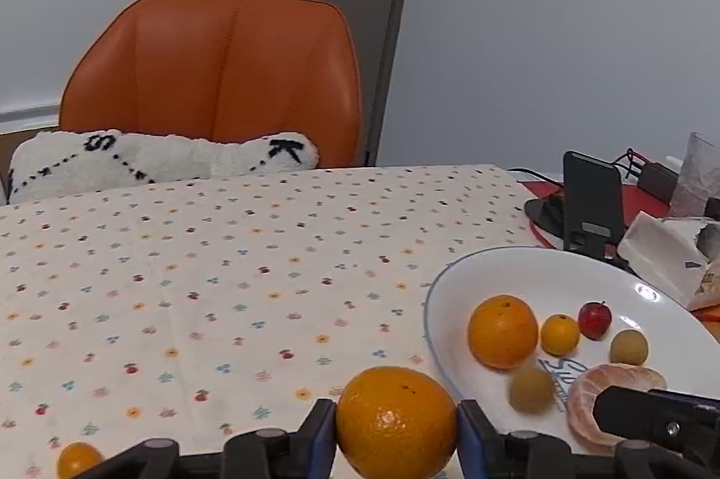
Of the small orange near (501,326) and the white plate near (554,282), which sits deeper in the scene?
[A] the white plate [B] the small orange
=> A
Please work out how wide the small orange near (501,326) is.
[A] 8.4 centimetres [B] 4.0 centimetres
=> B
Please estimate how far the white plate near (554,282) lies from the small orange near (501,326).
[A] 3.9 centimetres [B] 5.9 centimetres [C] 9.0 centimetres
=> C
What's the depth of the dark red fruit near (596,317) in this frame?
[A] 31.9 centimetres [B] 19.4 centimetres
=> A
